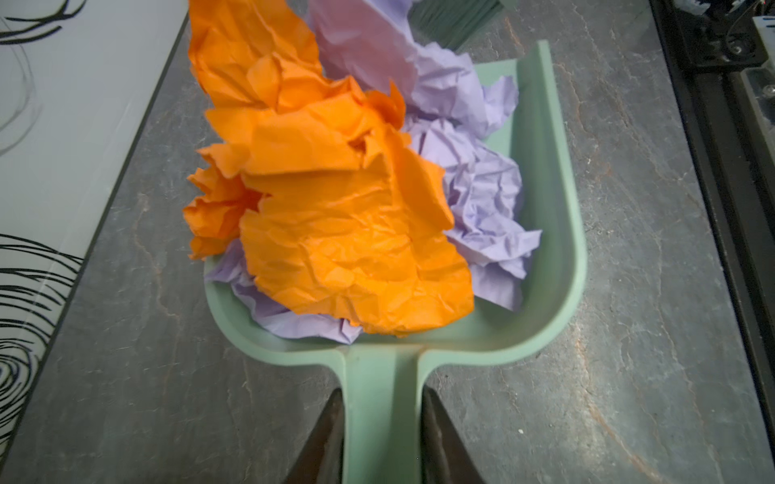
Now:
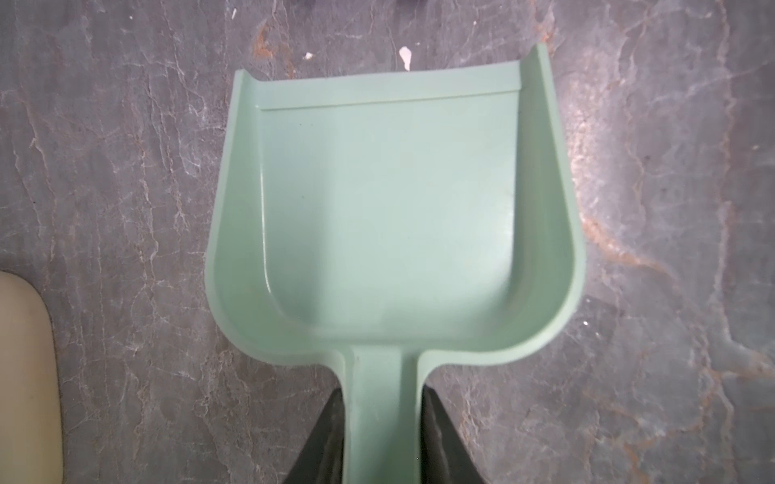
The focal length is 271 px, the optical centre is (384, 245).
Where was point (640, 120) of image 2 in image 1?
[643, 391]
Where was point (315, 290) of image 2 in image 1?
out of view
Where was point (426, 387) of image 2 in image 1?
on the gripper
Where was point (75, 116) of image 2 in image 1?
[279, 368]
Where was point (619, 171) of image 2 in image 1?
[641, 422]
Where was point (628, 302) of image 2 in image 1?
out of view
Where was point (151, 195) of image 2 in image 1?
hidden
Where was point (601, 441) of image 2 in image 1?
out of view
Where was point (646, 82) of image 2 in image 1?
[639, 369]
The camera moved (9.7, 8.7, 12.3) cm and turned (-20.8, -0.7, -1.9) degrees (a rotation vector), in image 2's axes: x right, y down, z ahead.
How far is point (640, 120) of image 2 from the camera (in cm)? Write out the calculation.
Same point in image 1: (643, 391)
Lens distortion: small, but non-square pixels can throw off triangulation
Estimated depth ~ 12.3 cm
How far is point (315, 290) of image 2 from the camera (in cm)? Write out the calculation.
Same point in image 1: out of view, so can't triangulate
Estimated depth ~ 12.9 cm
